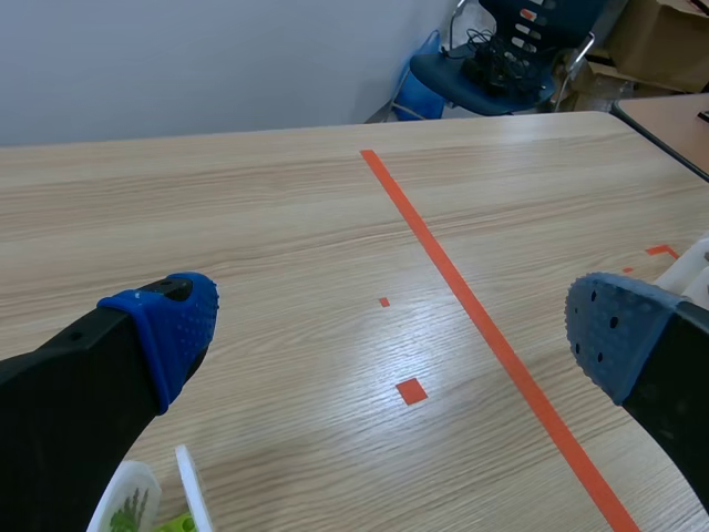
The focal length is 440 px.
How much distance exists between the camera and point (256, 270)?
1.330ft

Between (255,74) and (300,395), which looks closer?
(300,395)

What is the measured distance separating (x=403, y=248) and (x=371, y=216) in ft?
0.18

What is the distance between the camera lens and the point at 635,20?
173.3 cm

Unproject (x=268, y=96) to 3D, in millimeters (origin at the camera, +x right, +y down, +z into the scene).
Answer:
(-263, -524, 1274)

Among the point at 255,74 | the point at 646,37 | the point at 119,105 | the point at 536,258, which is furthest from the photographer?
the point at 646,37

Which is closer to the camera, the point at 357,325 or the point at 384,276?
the point at 357,325

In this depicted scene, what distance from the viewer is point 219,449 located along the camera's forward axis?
29.6 centimetres

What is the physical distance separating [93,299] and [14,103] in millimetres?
686

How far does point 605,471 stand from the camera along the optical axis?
1.096 ft

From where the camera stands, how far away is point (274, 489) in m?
0.28

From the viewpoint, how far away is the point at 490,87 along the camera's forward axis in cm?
147.7

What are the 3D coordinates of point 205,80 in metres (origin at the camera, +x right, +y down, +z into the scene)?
(-0.378, -0.482, 1.070)

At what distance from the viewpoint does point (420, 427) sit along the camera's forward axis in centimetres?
33.2

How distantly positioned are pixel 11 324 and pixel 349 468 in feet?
0.91

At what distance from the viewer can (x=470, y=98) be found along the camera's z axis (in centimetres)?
146.5

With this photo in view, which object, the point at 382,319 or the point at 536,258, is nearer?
the point at 382,319

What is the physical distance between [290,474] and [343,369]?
0.09 metres

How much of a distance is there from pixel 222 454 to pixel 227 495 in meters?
0.03

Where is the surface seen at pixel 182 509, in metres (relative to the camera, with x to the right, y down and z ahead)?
(-0.110, 0.146, 0.268)

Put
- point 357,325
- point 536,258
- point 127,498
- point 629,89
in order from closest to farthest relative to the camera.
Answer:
point 127,498 < point 357,325 < point 536,258 < point 629,89

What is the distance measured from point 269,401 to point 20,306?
0.698 feet

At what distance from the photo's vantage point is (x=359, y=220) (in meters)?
0.48
